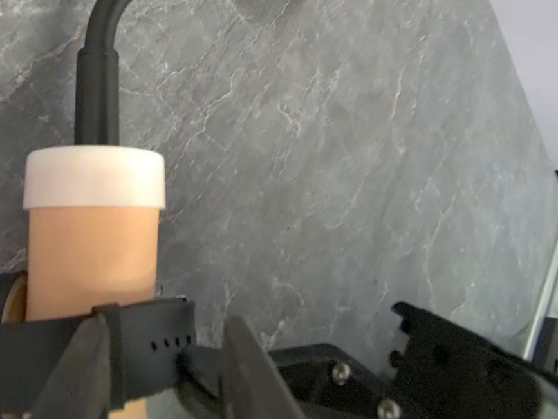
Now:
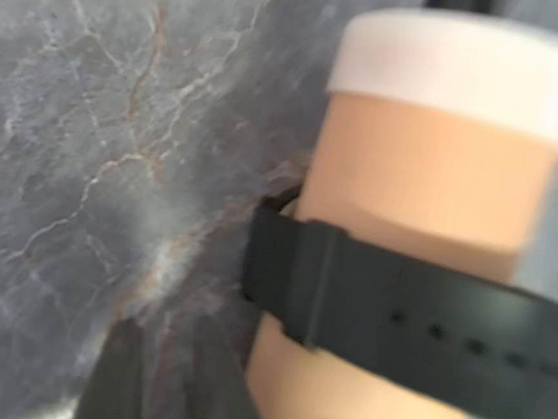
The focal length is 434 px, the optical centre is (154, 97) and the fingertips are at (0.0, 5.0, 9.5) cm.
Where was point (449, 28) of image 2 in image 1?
[84, 156]
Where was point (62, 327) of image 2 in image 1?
out of view
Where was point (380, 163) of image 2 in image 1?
[67, 248]
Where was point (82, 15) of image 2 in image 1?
out of view
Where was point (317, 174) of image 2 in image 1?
[33, 265]
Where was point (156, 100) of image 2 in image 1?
out of view
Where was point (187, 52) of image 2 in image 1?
out of view
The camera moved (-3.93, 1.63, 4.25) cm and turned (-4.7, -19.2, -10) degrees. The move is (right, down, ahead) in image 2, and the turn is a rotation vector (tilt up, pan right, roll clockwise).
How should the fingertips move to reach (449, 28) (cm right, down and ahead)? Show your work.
In image 1: (84, 156)
Lens distortion: small
With the camera's turn undone = (84, 156) rotated by (4.7, 19.2, 10) degrees = (224, 120)
Shift in x = 224 - 449 = -225 px
Pixels from centre = 224 - 154 = 70 px
Depth = (focal length · move right - pixels from centre · move ahead) / shift = (434 · (-3.93) - 70 · 4.25) / (-225) = (-1705.62 - 297.5) / (-225) = -2003.12 / (-225) = 8.9 cm
Right of the camera = (x - centre x) · depth / focal length = (449 - 154) · 8.9 / 434 = 6.0 cm
Down from the camera = (y - centre y) · depth / focal length = (28 - 97) · 8.9 / 434 = -1.4 cm
Offset = (right, down, depth) - fingertips = (6.0, -1.4, 8.9) - (0.0, 5.0, 9.5) = (6.0, -6.4, -0.6) cm
Between the fingers? no
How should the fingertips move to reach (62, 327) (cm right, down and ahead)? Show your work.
In image 1: out of view, so can't triangulate
Estimated depth ≈ 10.9 cm
Right of the camera ≈ -2.3 cm
Down from the camera ≈ 5.4 cm
Offset = (right, down, depth) - fingertips = (-2.3, 5.4, 10.9) - (0.0, 5.0, 9.5) = (-2.3, 0.4, 1.4) cm
Between the fingers? maybe
